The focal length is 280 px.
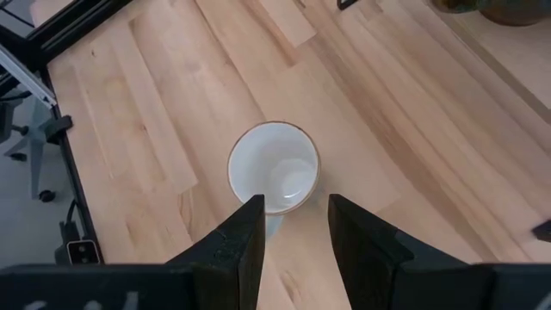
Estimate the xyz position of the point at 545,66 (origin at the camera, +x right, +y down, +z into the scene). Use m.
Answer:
(0.204, -0.068, 0.209)

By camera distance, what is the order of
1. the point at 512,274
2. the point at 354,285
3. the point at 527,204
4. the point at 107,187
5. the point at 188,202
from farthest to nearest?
the point at 107,187
the point at 188,202
the point at 527,204
the point at 354,285
the point at 512,274

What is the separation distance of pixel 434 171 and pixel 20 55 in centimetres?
75.0

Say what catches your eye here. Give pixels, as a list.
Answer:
- white mug [273, 166]

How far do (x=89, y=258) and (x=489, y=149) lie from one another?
56.5 cm

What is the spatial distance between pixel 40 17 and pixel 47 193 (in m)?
1.24

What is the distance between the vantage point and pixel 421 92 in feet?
1.22

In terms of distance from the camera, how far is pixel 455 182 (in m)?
0.34

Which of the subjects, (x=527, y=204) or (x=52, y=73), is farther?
(x=52, y=73)

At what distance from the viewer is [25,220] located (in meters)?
1.49

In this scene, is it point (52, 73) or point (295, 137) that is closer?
point (295, 137)

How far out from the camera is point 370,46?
1.327ft

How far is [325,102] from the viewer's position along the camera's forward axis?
40.2 centimetres

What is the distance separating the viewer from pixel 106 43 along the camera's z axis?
1.795 feet

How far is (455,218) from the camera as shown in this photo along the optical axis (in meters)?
0.33

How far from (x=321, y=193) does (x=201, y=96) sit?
0.25 metres

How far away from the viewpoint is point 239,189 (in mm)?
285

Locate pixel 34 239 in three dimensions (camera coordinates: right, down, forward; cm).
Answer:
(-125.1, 43.3, 144.4)
